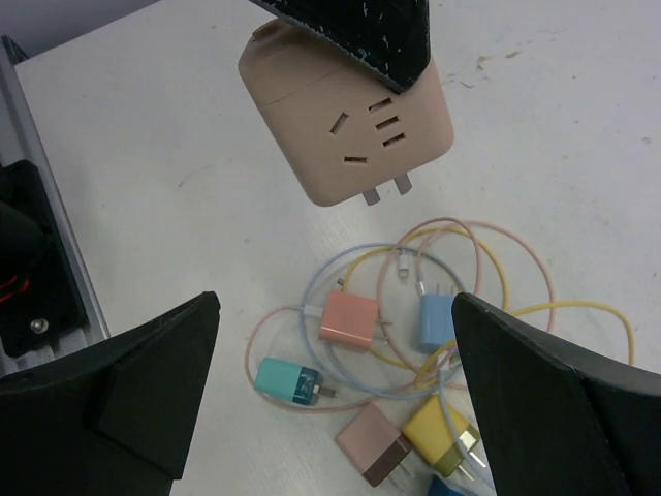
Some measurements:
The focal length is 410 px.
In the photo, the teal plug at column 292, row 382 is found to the left of the gripper.
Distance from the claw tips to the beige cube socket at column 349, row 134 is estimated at 6.0 centimeters.
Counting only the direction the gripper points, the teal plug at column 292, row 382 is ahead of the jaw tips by 3.7 centimeters.
